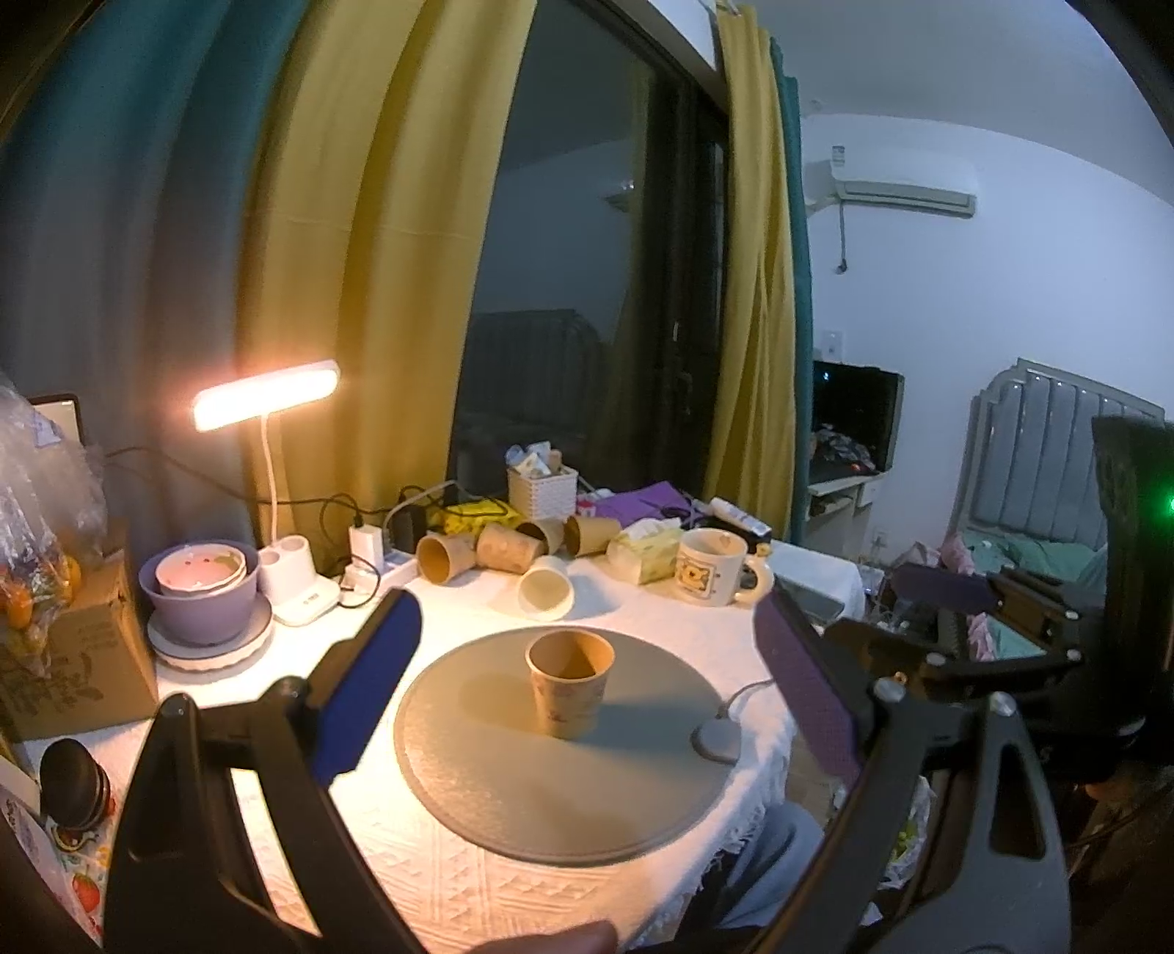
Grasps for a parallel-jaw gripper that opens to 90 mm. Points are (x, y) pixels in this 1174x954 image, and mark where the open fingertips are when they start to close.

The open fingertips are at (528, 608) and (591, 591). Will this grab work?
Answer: No

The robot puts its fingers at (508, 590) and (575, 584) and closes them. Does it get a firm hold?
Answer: Yes

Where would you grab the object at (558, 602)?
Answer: [[510, 586], [572, 575]]

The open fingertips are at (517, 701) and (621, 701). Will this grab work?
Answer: Yes

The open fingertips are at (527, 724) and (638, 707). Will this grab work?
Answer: No

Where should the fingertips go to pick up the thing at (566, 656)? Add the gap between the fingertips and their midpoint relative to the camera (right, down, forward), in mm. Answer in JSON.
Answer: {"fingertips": [[516, 675], [621, 682]], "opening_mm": 90, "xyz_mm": [-13, 173, 354]}

